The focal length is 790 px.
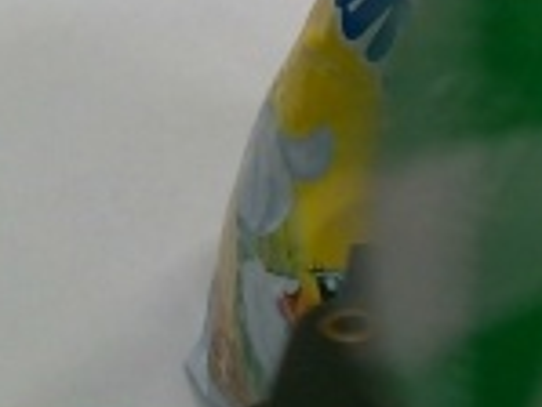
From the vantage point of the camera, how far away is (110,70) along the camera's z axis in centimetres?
24.9

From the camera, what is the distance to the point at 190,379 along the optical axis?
207mm

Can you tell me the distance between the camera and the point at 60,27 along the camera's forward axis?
10.03 inches

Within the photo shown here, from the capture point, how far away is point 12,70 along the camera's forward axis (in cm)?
24.5

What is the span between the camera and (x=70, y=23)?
25.5 centimetres

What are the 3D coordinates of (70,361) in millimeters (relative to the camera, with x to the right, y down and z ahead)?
(-47, 38, 206)

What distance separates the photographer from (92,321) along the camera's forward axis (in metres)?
0.212

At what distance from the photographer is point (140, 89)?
24.7 centimetres

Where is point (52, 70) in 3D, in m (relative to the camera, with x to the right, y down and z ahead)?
(-0.061, -0.039, 0.247)

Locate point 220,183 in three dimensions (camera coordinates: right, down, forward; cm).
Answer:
(-1.3, -0.6, 23.4)

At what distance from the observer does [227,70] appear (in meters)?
0.254

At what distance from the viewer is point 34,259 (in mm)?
218
